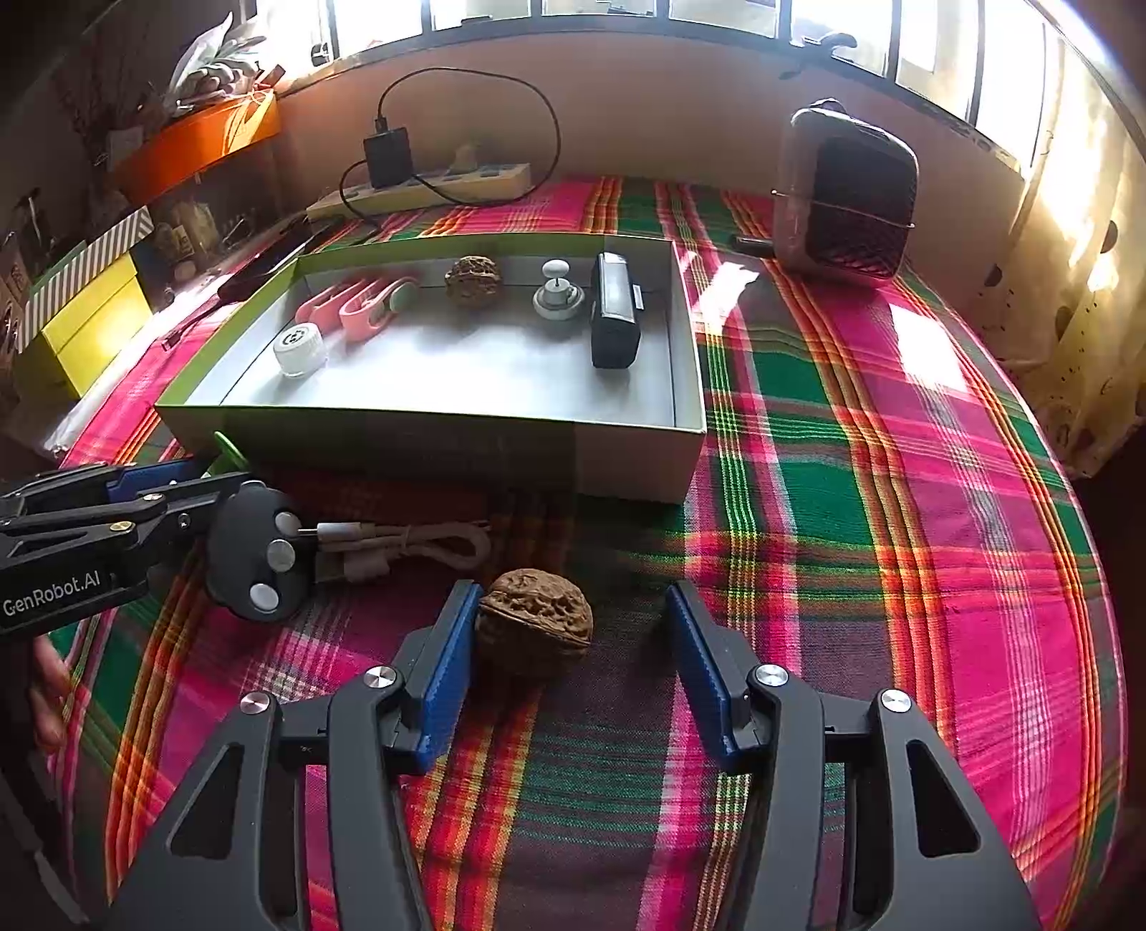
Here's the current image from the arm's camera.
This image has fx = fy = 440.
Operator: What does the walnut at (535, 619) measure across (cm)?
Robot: 2.8 cm.
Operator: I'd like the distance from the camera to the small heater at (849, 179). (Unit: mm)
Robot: 195 mm.
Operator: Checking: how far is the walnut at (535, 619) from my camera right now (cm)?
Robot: 10.2 cm.
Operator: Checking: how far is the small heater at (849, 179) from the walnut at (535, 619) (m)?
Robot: 0.316 m.
